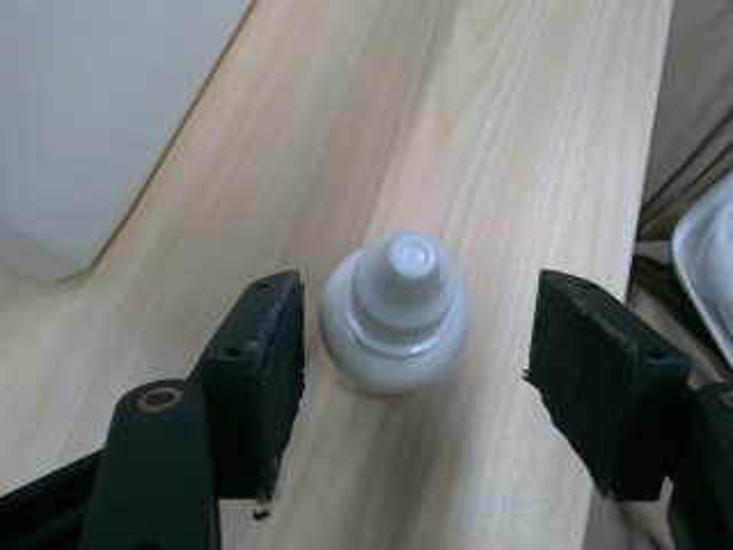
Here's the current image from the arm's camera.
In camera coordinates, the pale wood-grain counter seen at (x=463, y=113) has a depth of 17.0 centimeters.
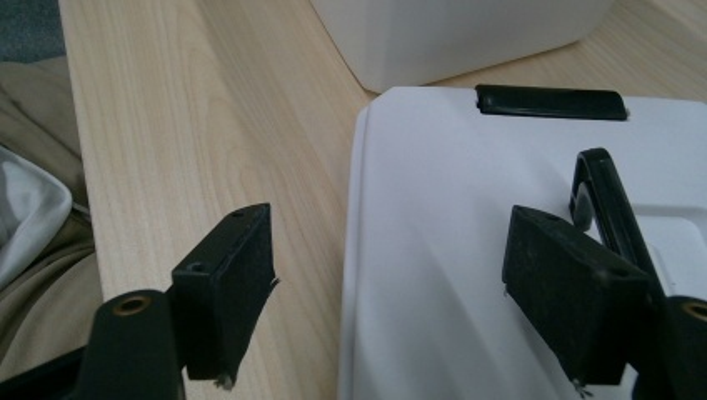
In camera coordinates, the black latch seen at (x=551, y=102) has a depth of 16.5 centimeters.
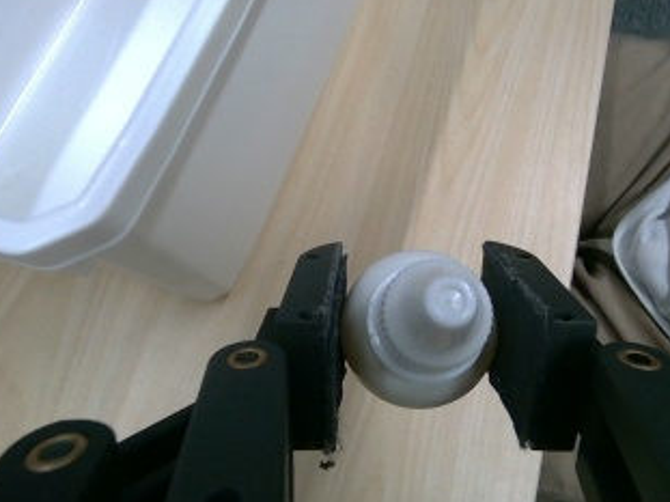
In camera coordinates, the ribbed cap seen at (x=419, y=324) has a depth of 7.9 centimeters.
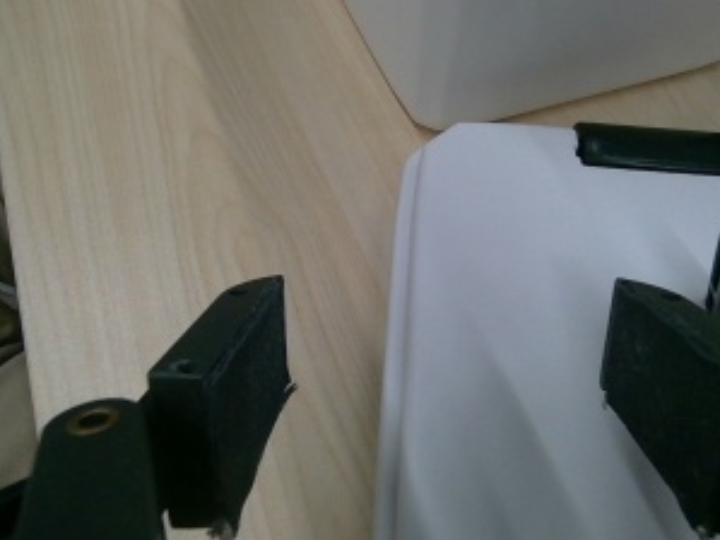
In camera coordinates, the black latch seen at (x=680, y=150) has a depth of 16.1 centimeters.
